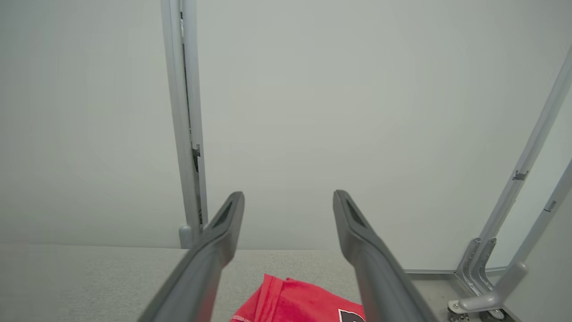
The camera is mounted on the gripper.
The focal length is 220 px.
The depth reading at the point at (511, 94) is 23.0 in.
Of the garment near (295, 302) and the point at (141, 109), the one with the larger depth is the point at (141, 109).
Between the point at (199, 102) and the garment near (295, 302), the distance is 19.6 in.
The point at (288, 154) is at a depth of 24.5 in.
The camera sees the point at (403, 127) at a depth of 23.9 in.
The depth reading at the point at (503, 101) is 23.2 in.
